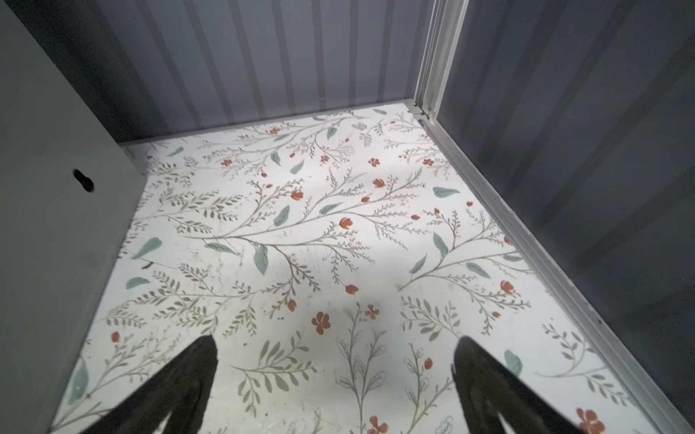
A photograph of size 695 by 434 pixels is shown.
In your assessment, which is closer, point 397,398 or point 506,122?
point 397,398

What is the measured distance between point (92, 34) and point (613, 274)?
2.152 feet

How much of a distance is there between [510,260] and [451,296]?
7.7 centimetres

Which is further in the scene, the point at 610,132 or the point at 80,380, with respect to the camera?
the point at 610,132

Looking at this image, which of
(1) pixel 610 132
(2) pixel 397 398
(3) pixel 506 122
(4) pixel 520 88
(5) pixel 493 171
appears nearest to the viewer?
(2) pixel 397 398

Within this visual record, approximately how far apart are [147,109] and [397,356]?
0.491m

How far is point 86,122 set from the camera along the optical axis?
252mm

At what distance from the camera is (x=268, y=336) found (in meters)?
0.209

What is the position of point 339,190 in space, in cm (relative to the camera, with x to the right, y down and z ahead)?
(0.5, -2.5, 31.2)

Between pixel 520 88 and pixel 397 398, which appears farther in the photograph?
pixel 520 88

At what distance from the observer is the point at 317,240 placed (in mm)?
266

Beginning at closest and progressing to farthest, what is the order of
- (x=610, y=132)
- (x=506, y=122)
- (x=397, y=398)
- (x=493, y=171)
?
1. (x=397, y=398)
2. (x=610, y=132)
3. (x=506, y=122)
4. (x=493, y=171)

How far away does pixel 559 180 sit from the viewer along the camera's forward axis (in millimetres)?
272

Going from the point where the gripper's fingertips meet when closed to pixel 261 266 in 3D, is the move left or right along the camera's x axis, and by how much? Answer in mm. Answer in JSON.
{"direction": "left", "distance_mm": 74}

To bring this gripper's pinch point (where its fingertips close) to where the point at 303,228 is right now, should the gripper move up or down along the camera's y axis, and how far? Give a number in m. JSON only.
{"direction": "up", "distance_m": 0.033}

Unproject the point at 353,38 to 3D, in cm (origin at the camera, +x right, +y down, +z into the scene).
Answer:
(2.9, -25.8, 38.6)

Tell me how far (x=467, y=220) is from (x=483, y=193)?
54 mm

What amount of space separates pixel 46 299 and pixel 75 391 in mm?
71

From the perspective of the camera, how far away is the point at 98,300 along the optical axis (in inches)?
9.06

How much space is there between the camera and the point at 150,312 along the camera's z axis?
0.735ft

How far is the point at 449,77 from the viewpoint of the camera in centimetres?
40.7

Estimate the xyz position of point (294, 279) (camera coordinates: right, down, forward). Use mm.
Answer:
(-40, 62, 240)

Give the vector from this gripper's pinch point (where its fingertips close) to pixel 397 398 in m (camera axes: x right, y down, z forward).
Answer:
(0.047, 0.078, 0.085)

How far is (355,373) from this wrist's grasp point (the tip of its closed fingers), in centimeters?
11.8

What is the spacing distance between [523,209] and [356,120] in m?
0.270

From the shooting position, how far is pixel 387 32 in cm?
38.9

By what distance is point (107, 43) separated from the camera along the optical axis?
1.084 feet
